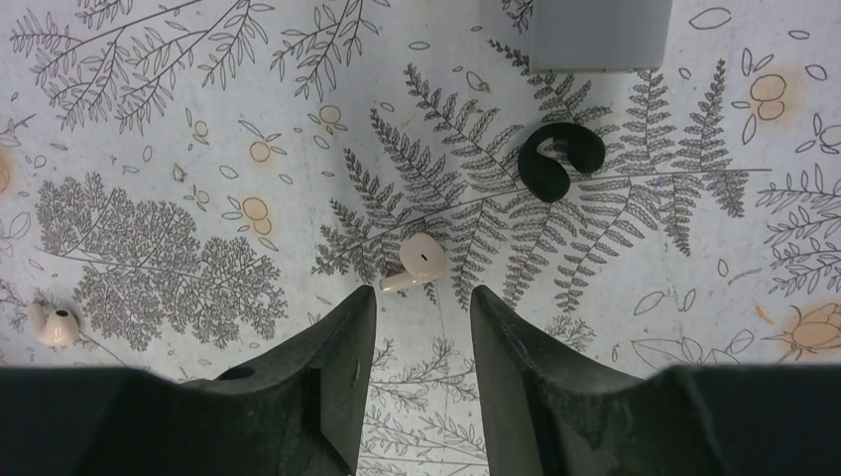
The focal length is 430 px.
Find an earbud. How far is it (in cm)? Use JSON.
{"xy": [421, 252], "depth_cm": 16.0}
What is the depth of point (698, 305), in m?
0.150
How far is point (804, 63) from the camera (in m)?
0.122
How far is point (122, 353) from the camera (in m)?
0.223
